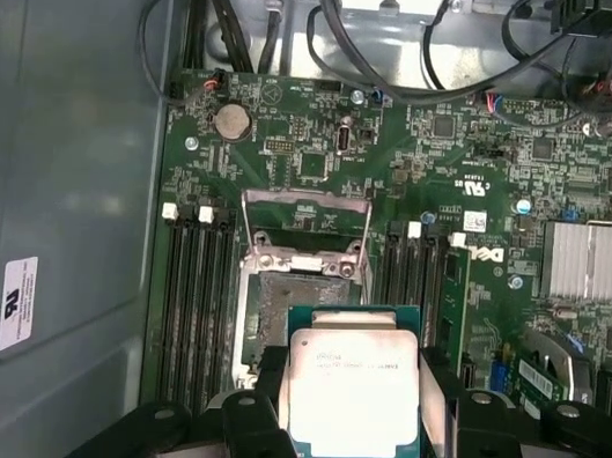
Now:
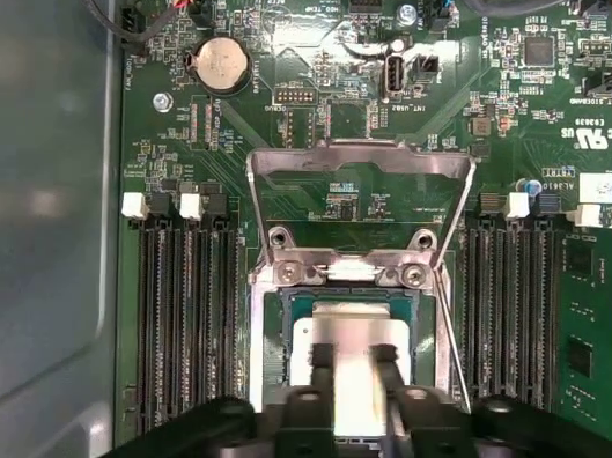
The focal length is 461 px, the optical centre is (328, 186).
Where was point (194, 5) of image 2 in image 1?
[217, 85]
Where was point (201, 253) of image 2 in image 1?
[210, 245]
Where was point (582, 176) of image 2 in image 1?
[466, 213]
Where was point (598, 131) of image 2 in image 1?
[479, 183]
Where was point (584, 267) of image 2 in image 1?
[453, 273]
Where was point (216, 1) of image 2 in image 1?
[232, 78]
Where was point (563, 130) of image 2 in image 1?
[456, 181]
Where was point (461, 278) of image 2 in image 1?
[380, 273]
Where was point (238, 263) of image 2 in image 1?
[234, 253]
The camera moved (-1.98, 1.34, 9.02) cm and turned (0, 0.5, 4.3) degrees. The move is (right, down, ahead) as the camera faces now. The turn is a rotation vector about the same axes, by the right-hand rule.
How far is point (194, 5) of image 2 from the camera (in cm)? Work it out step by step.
In image 1: (217, 85)
Lens distortion: small
Corrected for the turn = (217, 85) rotated by (0, -0.5, -4.3) degrees = (205, 94)
Shift in y = 94 - 5 = 89 px
Pixels from centre = 94 - 186 = -92 px
Depth = (focal length * move down - pixels from centre * move ahead) / shift = (461 * 1.34 - (-92) * 9.02) / 89 = (617.74 - (-829.84)) / 89 = 1447.58 / 89 = 16.3 cm
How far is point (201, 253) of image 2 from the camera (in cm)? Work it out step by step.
In image 1: (210, 245)
Lens distortion: small
Corrected for the turn = (210, 245) rotated by (0, -0.5, -4.3) degrees = (210, 254)
Shift in x = 210 - 201 = 9 px, too small to triangulate
Depth ≈ 17.4 cm
